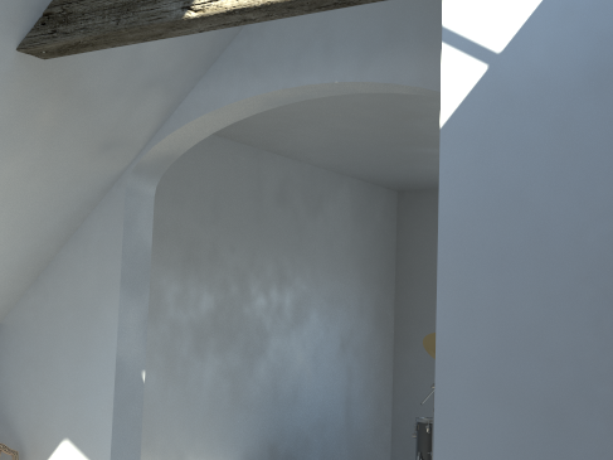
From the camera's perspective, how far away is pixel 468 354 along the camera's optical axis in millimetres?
3946

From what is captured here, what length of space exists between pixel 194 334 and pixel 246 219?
1.16 metres

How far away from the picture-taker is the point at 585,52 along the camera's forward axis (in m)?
3.84

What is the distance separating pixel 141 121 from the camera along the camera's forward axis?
6459mm

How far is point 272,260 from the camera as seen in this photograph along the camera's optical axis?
382 inches

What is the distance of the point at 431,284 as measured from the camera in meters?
11.3

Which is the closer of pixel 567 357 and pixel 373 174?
pixel 567 357

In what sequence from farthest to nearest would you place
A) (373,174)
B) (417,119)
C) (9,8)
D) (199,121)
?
(373,174) > (417,119) > (199,121) > (9,8)

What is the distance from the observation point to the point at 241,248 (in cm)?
933

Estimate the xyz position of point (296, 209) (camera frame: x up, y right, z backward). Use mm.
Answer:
(181, -90, -10037)

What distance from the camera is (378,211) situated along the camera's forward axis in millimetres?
11264

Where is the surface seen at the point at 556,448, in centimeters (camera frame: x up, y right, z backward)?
(-73, 84, -373)

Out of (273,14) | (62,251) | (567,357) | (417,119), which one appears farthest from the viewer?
(417,119)

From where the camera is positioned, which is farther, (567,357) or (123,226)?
(123,226)

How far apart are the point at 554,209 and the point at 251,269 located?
577 cm

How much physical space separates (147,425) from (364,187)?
12.4 ft

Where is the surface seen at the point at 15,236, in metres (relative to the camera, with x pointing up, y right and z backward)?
(-0.04, -1.71, -6.59)

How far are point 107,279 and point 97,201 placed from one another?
485mm

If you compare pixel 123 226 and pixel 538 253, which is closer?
pixel 538 253

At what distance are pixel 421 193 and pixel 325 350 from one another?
2.12 meters

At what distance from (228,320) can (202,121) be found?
2968mm

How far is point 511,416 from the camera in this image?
12.6 ft

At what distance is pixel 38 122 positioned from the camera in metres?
5.98
